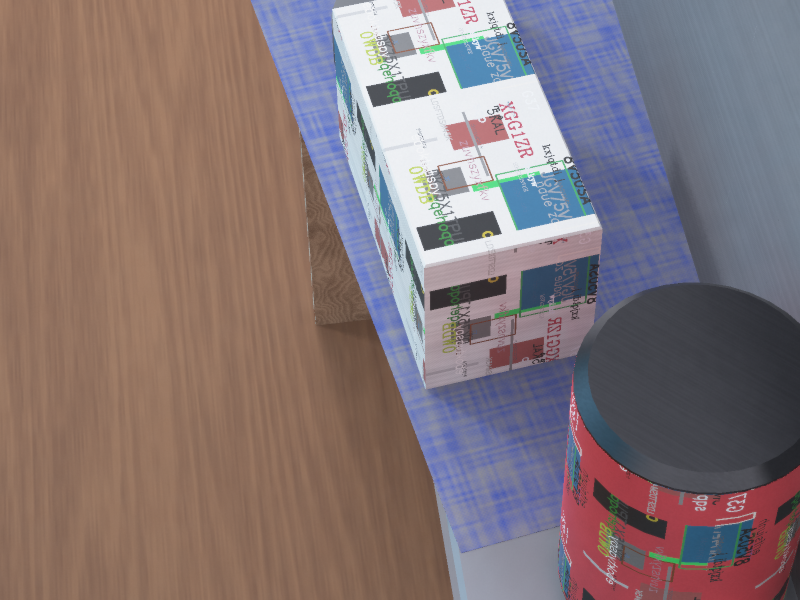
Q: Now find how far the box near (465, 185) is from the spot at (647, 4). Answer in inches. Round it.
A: 5
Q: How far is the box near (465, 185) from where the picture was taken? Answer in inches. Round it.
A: 27
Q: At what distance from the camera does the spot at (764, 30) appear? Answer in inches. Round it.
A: 25
